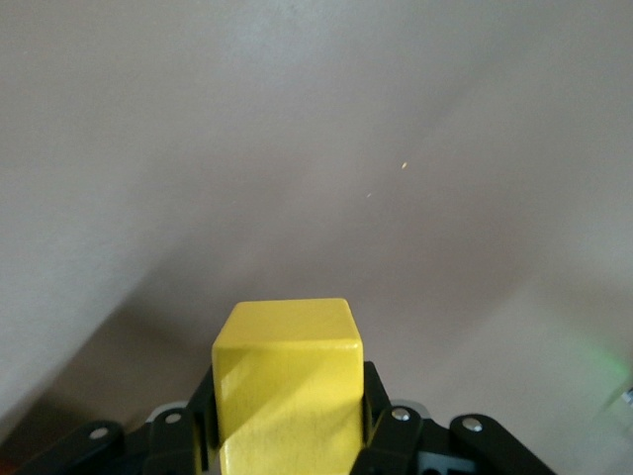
The surface at column 411, row 90 lies at roughly 36 centimeters from the camera.
Comparing the surface at column 613, row 47 with the surface at column 114, row 111, the nearer to the camera is the surface at column 114, row 111.
The distance from the camera to the surface at column 465, row 165 is 39 centimeters.
Of the surface at column 249, row 395 and the surface at column 209, row 81, the more distant from the viewpoint is the surface at column 209, row 81.
The distance between the lens and the surface at column 174, row 266 is 37 centimeters.
The distance separating the surface at column 174, row 266 and the surface at column 465, row 165 is roughly 31 centimeters.
